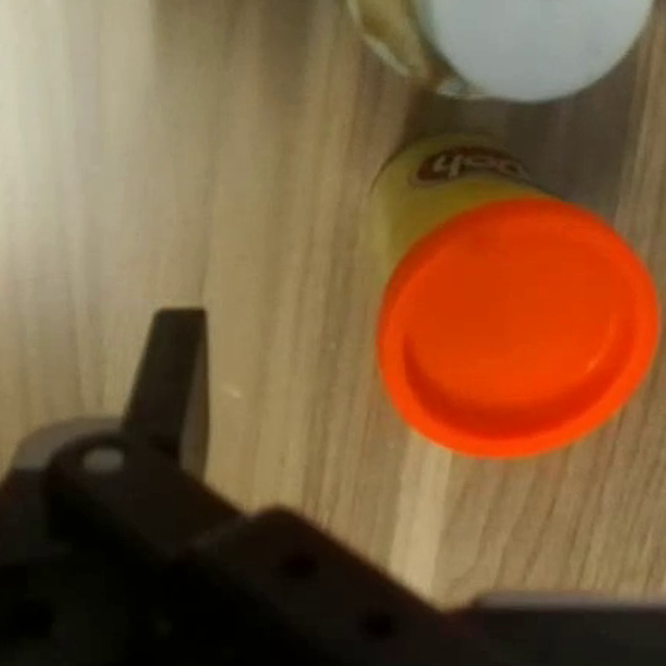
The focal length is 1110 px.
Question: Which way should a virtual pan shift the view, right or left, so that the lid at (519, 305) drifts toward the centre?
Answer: right

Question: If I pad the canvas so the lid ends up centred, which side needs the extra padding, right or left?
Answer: right

